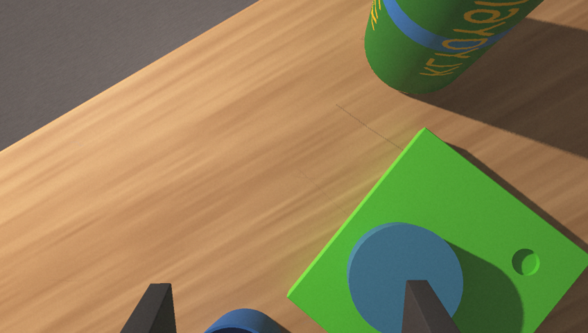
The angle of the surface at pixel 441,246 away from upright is 90 degrees.
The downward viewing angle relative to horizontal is 85 degrees.
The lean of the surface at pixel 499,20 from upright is 0 degrees.
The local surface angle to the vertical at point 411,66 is 0 degrees.
